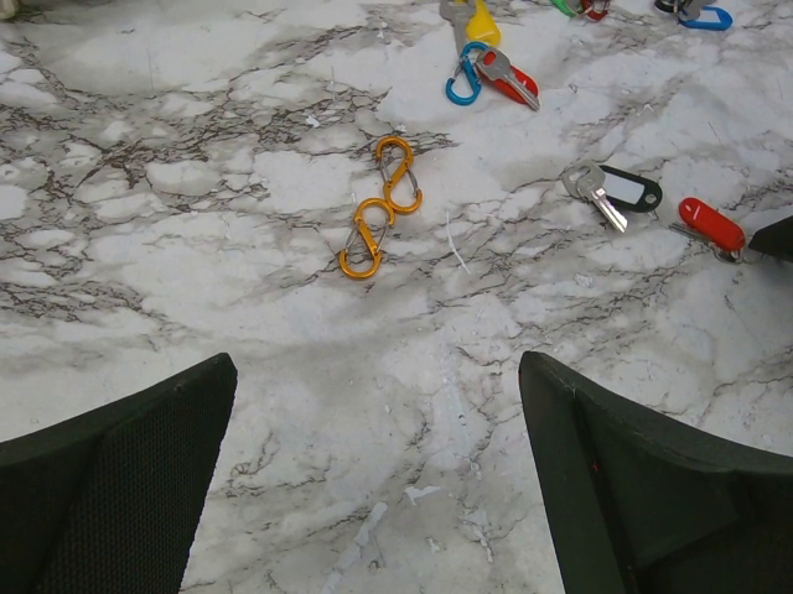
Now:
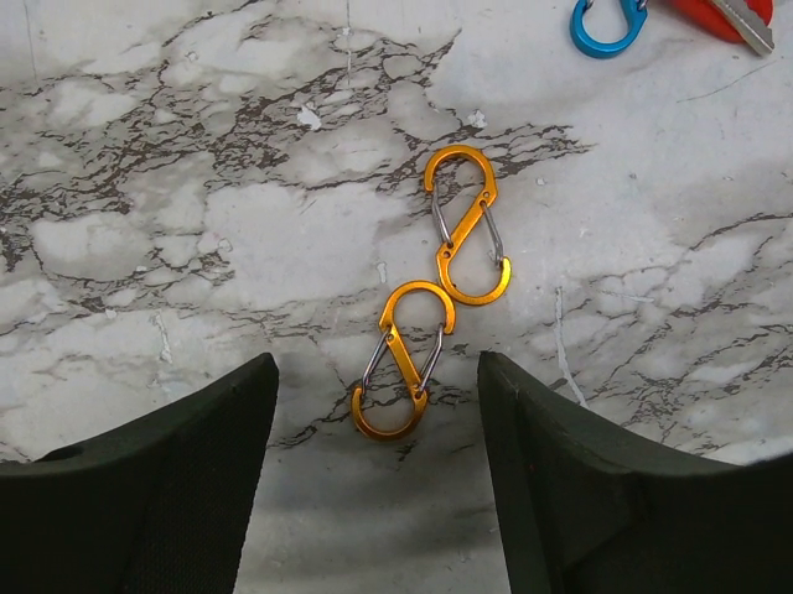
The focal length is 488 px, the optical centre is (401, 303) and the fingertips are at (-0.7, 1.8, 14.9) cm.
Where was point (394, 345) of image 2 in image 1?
[362, 229]
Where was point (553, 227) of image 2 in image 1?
[442, 179]
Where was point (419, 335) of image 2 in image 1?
[374, 228]
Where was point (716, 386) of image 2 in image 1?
[529, 257]
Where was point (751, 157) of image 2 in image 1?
[535, 153]
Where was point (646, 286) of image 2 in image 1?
[490, 209]
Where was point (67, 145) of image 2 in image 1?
[170, 125]
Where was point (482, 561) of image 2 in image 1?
[414, 345]
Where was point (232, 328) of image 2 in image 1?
[268, 222]
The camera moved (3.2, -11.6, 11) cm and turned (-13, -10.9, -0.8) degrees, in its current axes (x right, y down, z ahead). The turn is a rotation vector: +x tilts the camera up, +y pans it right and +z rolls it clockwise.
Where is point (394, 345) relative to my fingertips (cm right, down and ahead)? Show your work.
In image 1: (362, 229)
Lens distortion: small
Without the rotation = (362, 229) rotated by (13, 10.9, 0.8) degrees = (458, 109)
Parallax in y = 109 - 345 = -236 px
Pixels from centre = 109 - 303 = -194 px
Depth = (focal length · move down - pixels from centre · move ahead) / parallax = (488 · (-11.6) - (-194) · 11) / (-236) = (-5660.8 - (-2134)) / (-236) = -3526.8 / (-236) = 14.9 cm
Right of the camera = (x - centre x) · depth / focal length = (394 - 401) · 14.9 / 488 = -0.2 cm
Down from the camera = (y - centre y) · depth / focal length = (345 - 303) · 14.9 / 488 = 1.3 cm
From the fingertips = (right, down, depth) - fingertips = (-0.2, 1.3, 14.9) - (-0.7, 1.8, 14.9) = (0.5, -0.5, 0.0) cm
If I closed now, would that point be between the fingertips? yes
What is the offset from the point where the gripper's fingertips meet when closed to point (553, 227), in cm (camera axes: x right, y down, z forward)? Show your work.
In image 1: (442, 179)
Lens distortion: small
Without the rotation = (442, 179) rotated by (13, 10.9, 0.8) degrees = (550, 45)
Parallax in y = 45 - 227 = -182 px
Pixels from centre = 45 - 303 = -258 px
Depth = (focal length · move down - pixels from centre · move ahead) / parallax = (488 · (-11.6) - (-258) · 11) / (-182) = (-5660.8 - (-2838)) / (-182) = -2822.8 / (-182) = 15.5 cm
Right of the camera = (x - centre x) · depth / focal length = (553 - 401) · 15.5 / 488 = 4.8 cm
Down from the camera = (y - centre y) · depth / focal length = (227 - 303) · 15.5 / 488 = -2.4 cm
From the fingertips = (right, down, depth) - fingertips = (4.8, -2.4, 15.5) - (-0.7, 1.8, 14.9) = (5.5, -4.2, 0.6) cm
If I closed now, would that point be between the fingertips? no
